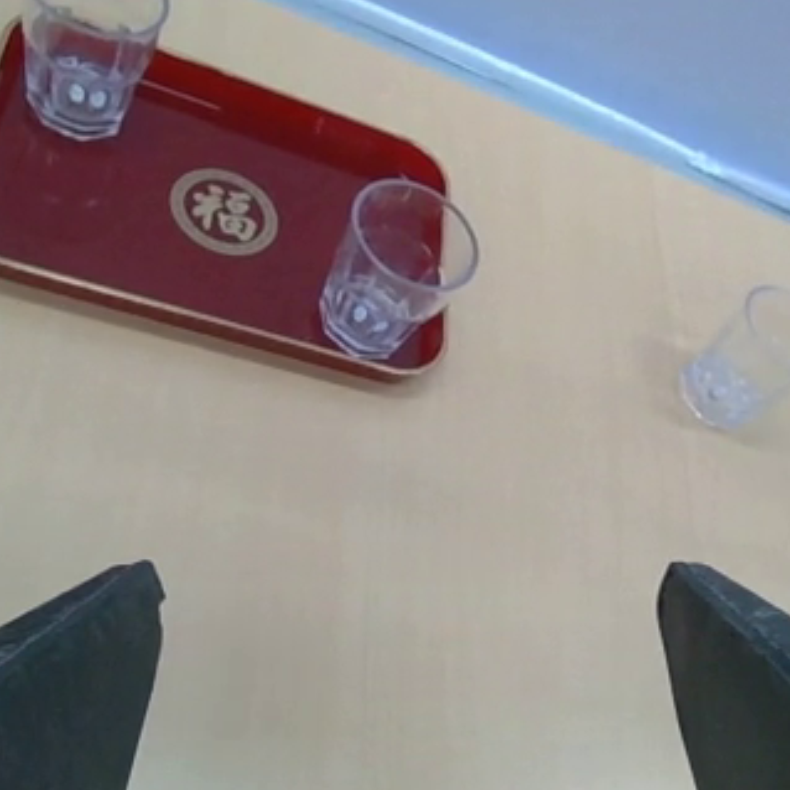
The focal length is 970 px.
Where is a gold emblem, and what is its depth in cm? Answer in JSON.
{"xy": [224, 214], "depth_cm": 49.8}
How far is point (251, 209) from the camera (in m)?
0.51
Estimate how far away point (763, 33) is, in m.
0.66
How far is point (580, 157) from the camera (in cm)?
65.8
